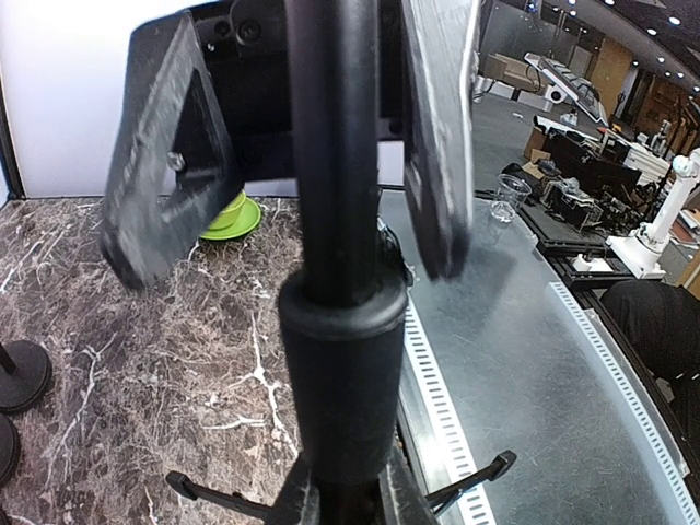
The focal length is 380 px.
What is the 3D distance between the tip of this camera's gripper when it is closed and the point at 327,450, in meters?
0.037

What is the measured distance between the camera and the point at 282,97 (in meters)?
0.111

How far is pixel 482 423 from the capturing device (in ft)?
1.410

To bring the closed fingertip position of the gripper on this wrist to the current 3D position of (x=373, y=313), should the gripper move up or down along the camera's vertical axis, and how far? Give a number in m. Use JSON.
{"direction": "up", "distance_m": 0.047}

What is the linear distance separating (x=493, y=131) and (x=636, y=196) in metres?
1.814

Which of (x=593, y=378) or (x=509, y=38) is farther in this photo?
(x=509, y=38)

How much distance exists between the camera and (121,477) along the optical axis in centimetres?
30.4

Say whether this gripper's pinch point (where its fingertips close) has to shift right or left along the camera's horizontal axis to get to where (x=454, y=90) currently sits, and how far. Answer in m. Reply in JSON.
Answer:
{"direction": "right", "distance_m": 0.019}

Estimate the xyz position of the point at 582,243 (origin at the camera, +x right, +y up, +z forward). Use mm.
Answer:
(607, 53, 811)

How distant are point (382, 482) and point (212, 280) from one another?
0.522 m

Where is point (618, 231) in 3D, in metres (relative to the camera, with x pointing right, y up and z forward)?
(2.528, 0.301, 2.771)

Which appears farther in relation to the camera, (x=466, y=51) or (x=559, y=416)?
(x=559, y=416)

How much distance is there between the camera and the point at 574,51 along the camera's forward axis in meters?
4.036

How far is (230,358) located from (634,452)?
616 millimetres

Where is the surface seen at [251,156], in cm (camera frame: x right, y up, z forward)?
(-3.2, 3.8, 12.6)

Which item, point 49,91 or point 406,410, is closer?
point 406,410

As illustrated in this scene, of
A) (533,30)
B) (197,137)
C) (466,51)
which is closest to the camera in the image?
(466,51)

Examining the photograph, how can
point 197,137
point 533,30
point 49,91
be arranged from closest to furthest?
point 197,137
point 49,91
point 533,30

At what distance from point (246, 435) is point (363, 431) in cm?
37.3

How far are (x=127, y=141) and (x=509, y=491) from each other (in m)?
0.479

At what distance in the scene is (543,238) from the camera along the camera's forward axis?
79.5cm

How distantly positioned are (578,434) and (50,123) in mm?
1131

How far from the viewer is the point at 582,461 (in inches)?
15.39

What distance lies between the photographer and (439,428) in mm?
419

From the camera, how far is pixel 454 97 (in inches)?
2.50

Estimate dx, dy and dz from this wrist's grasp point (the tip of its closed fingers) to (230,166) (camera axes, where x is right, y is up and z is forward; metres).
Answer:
(-0.038, 0.085, 0.022)

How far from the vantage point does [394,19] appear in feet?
0.314
